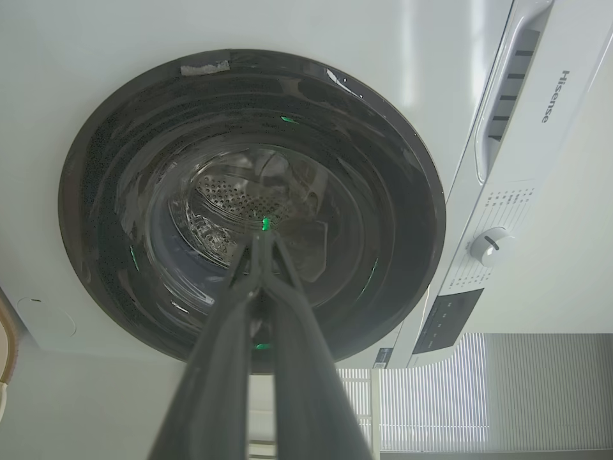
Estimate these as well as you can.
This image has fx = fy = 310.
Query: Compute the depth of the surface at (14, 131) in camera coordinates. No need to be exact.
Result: Roughly 343 millimetres
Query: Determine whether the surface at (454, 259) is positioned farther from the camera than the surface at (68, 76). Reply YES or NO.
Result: YES
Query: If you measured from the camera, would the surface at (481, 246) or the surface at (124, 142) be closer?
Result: The surface at (124, 142)
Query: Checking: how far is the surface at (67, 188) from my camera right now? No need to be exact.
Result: Roughly 363 millimetres
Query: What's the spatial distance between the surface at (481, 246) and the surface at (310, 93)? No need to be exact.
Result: Roughly 364 millimetres
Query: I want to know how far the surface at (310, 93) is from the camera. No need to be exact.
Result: Roughly 326 millimetres
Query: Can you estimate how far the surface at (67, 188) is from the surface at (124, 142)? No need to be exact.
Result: Roughly 113 millimetres
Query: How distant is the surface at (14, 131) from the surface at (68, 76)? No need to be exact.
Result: Roughly 115 millimetres
